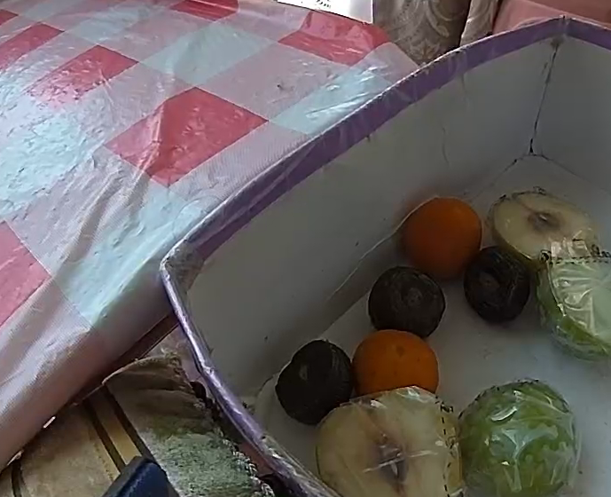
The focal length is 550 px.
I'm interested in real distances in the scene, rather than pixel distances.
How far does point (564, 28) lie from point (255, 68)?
7.73 inches

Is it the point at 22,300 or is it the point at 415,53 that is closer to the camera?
the point at 22,300

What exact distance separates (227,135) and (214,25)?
0.124m

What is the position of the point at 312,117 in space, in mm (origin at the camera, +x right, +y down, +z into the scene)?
(2, -57, 235)

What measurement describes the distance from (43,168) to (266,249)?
0.115m

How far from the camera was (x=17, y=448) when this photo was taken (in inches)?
6.07

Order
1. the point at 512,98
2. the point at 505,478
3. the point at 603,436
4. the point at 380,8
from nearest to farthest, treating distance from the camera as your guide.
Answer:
the point at 505,478
the point at 603,436
the point at 512,98
the point at 380,8

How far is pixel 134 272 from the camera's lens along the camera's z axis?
0.183 m

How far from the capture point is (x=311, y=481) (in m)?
0.122

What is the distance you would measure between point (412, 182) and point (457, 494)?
16.3cm

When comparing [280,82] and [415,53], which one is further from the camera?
[415,53]

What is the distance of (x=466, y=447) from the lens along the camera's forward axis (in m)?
0.218

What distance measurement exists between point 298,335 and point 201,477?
122 millimetres

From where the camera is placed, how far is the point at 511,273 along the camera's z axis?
0.879 ft

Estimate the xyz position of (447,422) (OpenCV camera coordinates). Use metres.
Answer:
(0.056, 0.069, 0.206)

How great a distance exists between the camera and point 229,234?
198mm

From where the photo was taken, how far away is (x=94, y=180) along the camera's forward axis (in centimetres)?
22.1

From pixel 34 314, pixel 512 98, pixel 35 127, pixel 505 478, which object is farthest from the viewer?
pixel 512 98

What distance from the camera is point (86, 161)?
0.762 feet

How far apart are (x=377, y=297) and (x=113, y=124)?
157 mm

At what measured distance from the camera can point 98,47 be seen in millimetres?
317

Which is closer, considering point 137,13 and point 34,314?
point 34,314

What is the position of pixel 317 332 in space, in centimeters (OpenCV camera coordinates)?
(0.6, 4.4, 28.5)
